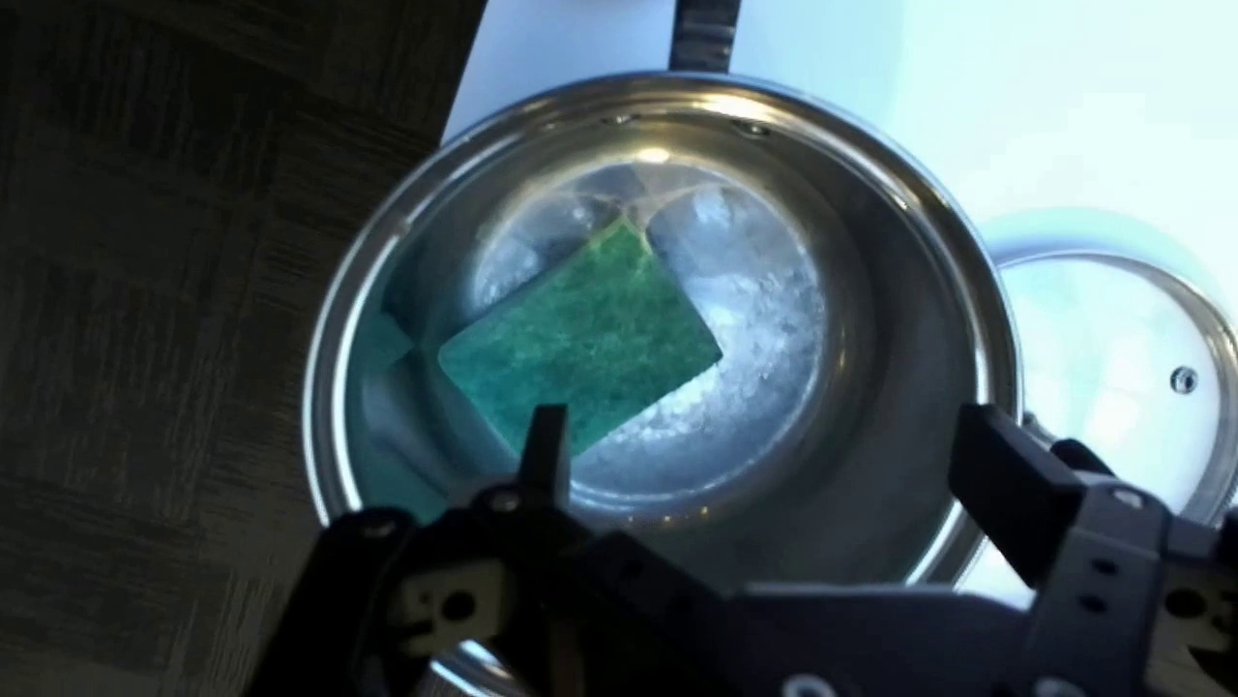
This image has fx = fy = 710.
<question>How far does the table at (967,116) lie from the point of view of this shot?</question>
<answer>25.2 centimetres or so.</answer>
<question>the sponge at (586,338), width</question>
<answer>It measures about 8.3 centimetres.</answer>
<question>what is distance of the lid at (1111,358) to the camera</question>
<answer>Around 28.0 centimetres.</answer>
<question>Find the distance between the lid at (1111,358) and the table at (967,116).</question>
<answer>Approximately 11.5 centimetres.</answer>
